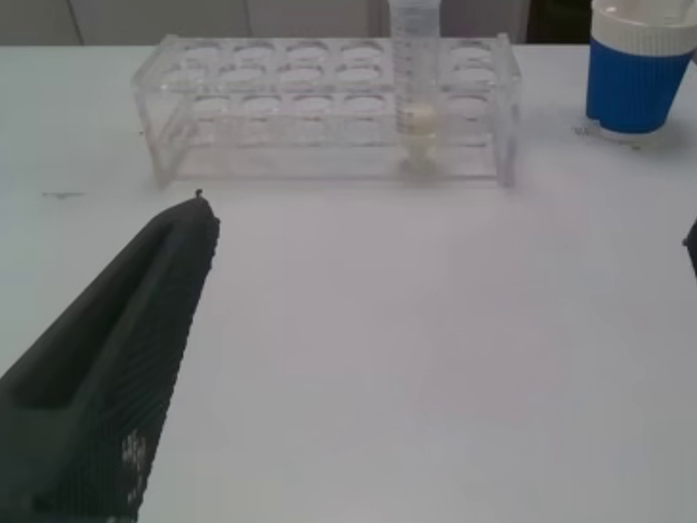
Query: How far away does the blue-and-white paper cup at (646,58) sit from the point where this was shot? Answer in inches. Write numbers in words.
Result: fifteen inches
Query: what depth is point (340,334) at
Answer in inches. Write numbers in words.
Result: twelve inches
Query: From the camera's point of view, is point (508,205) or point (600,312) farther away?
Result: point (508,205)
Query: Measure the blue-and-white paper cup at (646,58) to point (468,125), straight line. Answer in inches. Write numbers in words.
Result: five inches
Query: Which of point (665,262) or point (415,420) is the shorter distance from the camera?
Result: point (415,420)
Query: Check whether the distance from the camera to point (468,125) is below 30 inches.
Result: yes
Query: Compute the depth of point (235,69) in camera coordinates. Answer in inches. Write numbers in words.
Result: seventeen inches
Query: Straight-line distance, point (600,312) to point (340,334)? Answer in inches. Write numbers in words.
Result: five inches
